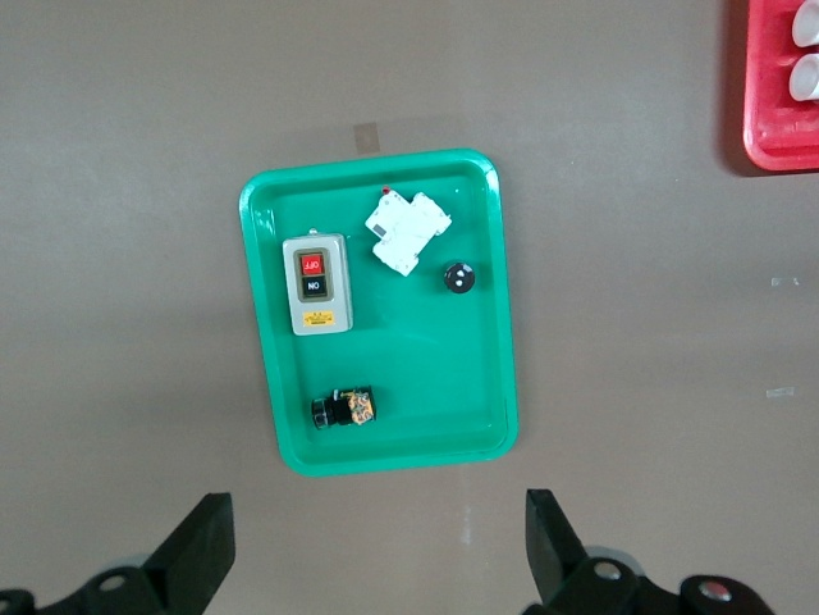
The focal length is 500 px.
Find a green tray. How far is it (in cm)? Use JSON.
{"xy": [430, 346], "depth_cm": 55.3}
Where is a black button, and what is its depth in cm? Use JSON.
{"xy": [314, 287], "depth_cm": 49.0}
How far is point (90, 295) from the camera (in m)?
0.549
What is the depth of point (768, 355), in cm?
55.1
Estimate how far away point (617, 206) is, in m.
0.524
